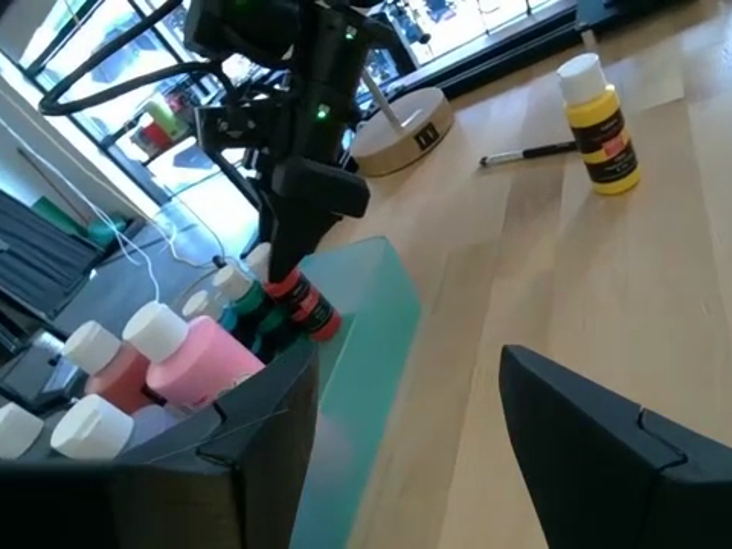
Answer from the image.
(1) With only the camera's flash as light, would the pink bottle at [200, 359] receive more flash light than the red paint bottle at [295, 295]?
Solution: Yes
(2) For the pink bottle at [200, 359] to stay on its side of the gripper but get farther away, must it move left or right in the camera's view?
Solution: Left
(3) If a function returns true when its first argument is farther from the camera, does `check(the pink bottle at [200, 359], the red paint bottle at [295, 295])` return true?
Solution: No
